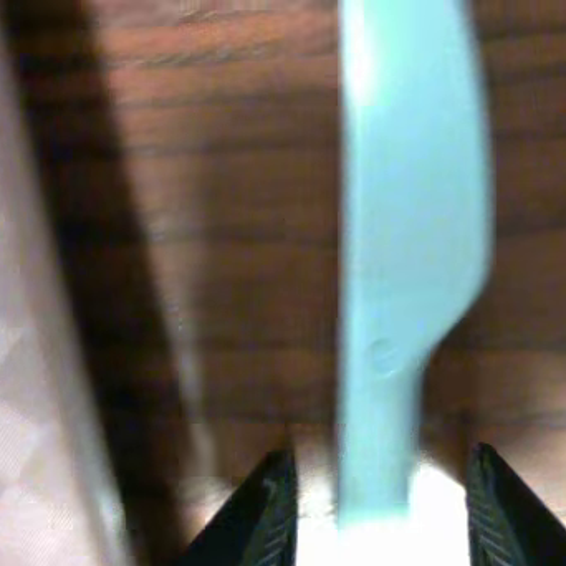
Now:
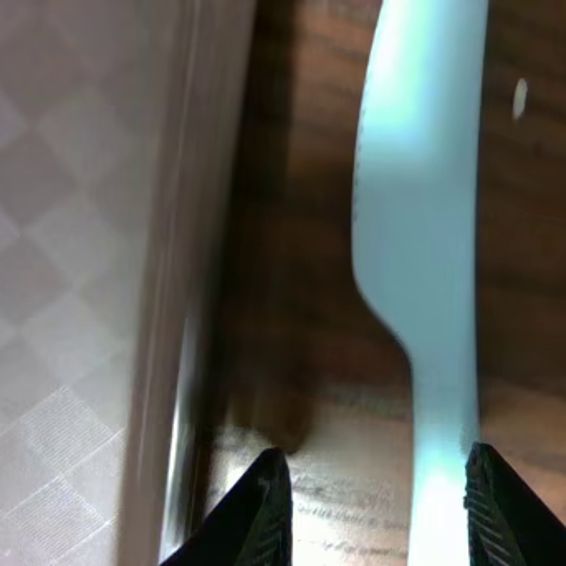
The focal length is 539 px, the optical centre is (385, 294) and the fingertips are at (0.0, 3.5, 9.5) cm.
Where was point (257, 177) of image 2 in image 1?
[101, 223]
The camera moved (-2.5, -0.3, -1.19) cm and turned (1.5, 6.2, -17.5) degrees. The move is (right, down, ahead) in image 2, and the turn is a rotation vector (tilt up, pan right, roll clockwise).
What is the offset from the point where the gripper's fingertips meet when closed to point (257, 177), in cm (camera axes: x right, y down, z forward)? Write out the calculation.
In image 1: (101, 223)
Lens distortion: small
Without the rotation = (101, 223) rotated by (-1.5, -6.2, 17.5) degrees = (60, 137)
Shift in x = 60 - 257 = -197 px
Pixels from centre = 60 - 385 = -325 px
Depth = (focal length * move right - pixels from centre * move ahead) / shift = (539 * (-2.5) - (-325) * (-1.19)) / (-197) = (-1347.5 - 386.75) / (-197) = -1734.25 / (-197) = 8.8 cm
Right of the camera = (x - centre x) * depth / focal length = (257 - 385) * 8.8 / 539 = -2.1 cm
Down from the camera = (y - centre y) * depth / focal length = (177 - 294) * 8.8 / 539 = -1.9 cm
Offset = (right, down, depth) - fingertips = (-2.1, -1.9, 8.8) - (0.0, 3.5, 9.5) = (-2.1, -5.4, -0.7) cm
Between the fingers? no
